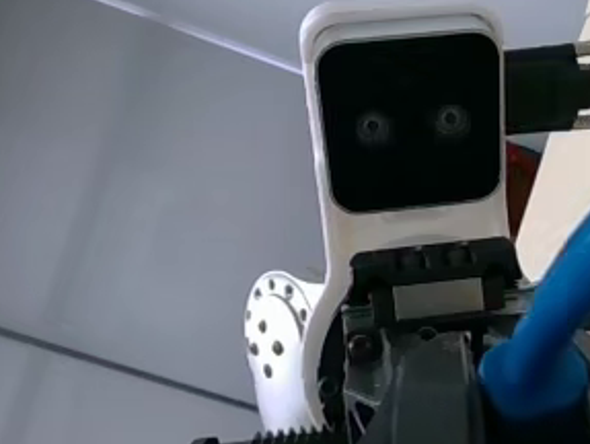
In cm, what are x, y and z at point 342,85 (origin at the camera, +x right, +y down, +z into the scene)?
(1.1, -3.0, 18.3)

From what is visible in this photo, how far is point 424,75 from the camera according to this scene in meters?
0.181

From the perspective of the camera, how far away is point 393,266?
0.192m

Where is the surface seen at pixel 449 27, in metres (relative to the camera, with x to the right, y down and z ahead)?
(0.034, -0.043, 0.180)

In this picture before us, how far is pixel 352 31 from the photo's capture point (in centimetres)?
18.1

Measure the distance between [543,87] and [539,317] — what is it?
0.500ft

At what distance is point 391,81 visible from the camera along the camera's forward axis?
182 mm

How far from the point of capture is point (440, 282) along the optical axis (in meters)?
0.188

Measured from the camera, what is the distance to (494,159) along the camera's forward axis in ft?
0.636

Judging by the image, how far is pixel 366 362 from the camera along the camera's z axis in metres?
0.184

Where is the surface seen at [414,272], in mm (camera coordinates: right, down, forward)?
(28, 12, 190)

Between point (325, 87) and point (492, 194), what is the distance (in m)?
0.049

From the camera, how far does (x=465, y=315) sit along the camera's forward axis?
0.601 feet

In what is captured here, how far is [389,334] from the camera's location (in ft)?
0.602
